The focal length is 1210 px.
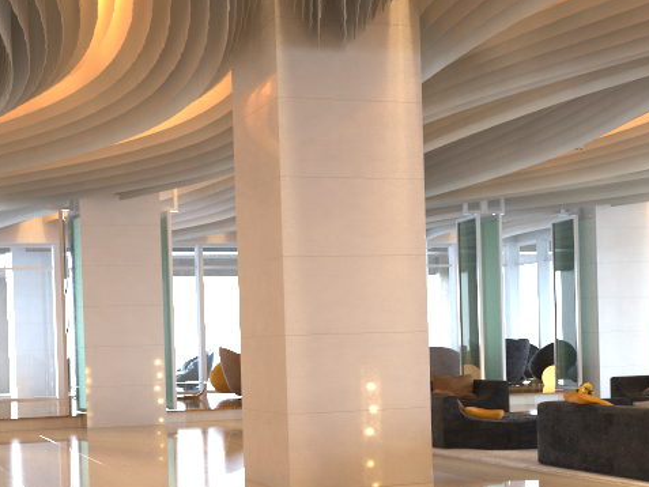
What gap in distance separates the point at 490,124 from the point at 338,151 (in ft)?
13.4

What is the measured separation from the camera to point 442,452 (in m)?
12.4

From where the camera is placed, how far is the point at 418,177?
10018mm

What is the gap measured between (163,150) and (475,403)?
5518mm

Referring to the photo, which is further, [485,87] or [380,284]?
[485,87]

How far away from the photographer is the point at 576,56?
10642 millimetres

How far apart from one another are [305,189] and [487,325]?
1264 centimetres

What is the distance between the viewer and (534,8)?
29.1ft

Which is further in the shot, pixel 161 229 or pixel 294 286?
pixel 161 229

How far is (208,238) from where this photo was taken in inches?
1051

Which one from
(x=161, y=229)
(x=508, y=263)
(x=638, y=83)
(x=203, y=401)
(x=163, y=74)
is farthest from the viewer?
(x=508, y=263)

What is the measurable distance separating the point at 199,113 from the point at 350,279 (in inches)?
206

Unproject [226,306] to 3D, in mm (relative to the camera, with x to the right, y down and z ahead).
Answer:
(-2215, 1436, 27247)

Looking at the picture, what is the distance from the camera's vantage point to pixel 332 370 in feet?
31.5

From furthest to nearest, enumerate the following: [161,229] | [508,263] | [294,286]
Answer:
[508,263]
[161,229]
[294,286]

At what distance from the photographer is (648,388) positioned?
1692 centimetres

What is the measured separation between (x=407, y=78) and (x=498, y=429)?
4187 mm

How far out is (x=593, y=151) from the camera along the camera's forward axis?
57.6 feet

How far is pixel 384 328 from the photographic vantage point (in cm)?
979

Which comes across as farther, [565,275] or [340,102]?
[565,275]

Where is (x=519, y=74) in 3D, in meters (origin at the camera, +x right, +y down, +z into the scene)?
(1.79, -1.55, 11.37)

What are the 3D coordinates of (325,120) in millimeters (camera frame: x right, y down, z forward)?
(10, -971, 9772)

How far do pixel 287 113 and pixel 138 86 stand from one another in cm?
322
